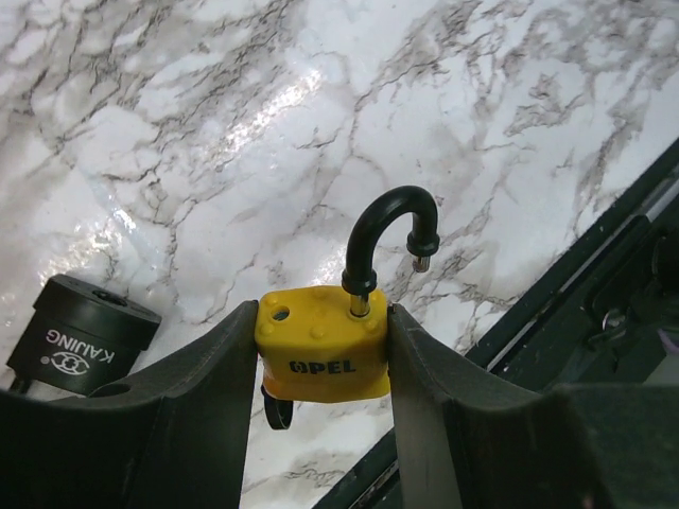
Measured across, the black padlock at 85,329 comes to 5.2 centimetres.
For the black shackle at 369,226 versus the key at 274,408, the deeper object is the key.
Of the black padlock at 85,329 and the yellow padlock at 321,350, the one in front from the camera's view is the yellow padlock.
